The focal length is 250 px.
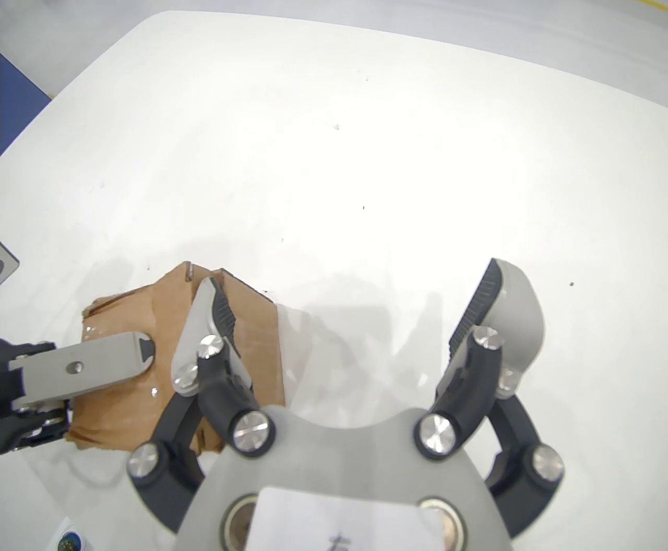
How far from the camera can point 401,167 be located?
0.781ft

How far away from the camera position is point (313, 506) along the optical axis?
1.81 inches

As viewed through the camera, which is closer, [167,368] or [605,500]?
[167,368]

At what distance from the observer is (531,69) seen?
0.266 meters

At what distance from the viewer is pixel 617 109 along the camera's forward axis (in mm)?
235

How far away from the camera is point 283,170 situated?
25.2 centimetres

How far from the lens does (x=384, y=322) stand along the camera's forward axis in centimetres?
18.6

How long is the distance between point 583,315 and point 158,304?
266mm

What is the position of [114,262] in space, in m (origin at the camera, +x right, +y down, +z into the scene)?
(-0.223, -0.001, 0.232)

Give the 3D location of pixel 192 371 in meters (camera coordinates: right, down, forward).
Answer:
(-0.047, 0.034, 0.076)

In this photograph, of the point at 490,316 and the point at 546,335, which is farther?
the point at 546,335

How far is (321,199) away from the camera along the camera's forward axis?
233mm

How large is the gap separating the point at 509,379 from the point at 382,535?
0.055 meters

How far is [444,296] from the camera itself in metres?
0.189

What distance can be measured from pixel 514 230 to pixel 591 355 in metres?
0.101

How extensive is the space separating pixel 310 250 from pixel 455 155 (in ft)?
0.529

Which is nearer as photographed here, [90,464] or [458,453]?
[458,453]
